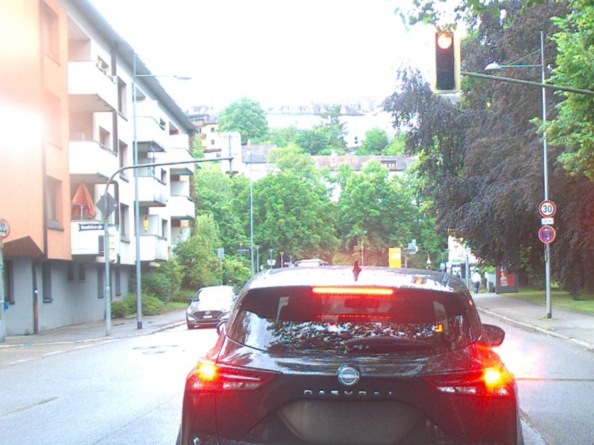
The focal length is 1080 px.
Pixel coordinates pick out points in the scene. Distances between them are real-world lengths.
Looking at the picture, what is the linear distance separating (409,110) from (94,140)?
24385 millimetres

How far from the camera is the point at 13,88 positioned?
3458cm

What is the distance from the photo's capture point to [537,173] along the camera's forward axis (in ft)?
138

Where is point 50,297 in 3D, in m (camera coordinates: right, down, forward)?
(-8.56, 2.53, 38.54)

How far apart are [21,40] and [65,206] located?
662 centimetres

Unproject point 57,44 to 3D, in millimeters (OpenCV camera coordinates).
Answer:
(-8332, -5942, 39184)

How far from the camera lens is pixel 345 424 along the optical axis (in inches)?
199

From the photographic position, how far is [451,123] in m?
63.3

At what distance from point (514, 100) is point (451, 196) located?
1193 centimetres

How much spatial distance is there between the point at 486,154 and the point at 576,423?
1492 inches

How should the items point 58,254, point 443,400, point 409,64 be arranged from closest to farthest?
point 443,400
point 58,254
point 409,64

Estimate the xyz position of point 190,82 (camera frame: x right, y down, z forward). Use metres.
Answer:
(-3.87, -4.88, 40.28)

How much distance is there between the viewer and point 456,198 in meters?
59.0

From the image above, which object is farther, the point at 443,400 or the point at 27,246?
the point at 27,246

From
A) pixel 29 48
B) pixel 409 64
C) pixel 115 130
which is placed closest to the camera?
pixel 29 48

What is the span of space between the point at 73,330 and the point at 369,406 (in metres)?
34.2

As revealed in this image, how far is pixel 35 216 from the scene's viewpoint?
1376 inches

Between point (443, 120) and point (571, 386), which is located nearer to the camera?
point (571, 386)

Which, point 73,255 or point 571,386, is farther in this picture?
point 73,255

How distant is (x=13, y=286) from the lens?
35621 millimetres

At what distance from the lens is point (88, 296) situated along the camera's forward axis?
145 ft

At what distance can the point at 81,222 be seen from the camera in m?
40.0

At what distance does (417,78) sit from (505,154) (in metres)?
15.1
